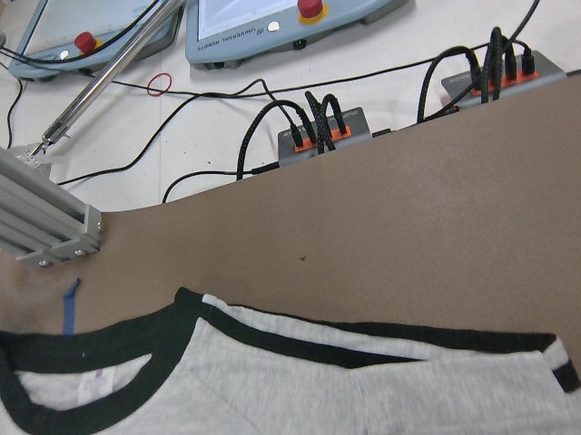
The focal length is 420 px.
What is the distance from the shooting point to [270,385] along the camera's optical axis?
0.815 feet

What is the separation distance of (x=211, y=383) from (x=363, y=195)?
0.517 ft

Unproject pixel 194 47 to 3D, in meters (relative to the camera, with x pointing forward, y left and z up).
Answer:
(0.549, 0.127, 0.221)

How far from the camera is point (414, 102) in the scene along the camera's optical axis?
0.435 meters

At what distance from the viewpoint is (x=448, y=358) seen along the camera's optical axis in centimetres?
22.0

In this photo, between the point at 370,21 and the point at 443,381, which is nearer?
the point at 443,381

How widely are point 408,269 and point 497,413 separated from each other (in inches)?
3.50

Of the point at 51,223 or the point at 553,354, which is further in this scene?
the point at 51,223

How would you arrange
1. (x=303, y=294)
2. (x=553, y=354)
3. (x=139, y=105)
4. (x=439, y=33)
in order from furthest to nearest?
1. (x=139, y=105)
2. (x=439, y=33)
3. (x=303, y=294)
4. (x=553, y=354)

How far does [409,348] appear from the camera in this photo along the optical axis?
9.07 inches

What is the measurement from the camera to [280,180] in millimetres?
317

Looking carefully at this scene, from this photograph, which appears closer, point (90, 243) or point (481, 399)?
point (481, 399)

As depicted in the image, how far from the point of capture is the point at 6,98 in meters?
0.701

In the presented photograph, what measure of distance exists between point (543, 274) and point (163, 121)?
46.6 cm

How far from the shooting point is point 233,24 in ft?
1.794

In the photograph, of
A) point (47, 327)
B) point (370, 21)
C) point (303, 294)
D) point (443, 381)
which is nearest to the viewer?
point (443, 381)

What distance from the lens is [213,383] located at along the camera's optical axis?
0.259 metres

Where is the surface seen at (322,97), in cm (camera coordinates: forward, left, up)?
(47.8, -3.5, 13.5)

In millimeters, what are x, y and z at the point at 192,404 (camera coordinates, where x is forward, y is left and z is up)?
(257, 60, -116)

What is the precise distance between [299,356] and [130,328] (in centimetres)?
12.5

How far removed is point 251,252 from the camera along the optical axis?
0.296 metres

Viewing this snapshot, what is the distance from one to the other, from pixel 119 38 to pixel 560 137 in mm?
566

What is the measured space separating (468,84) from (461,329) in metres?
0.262
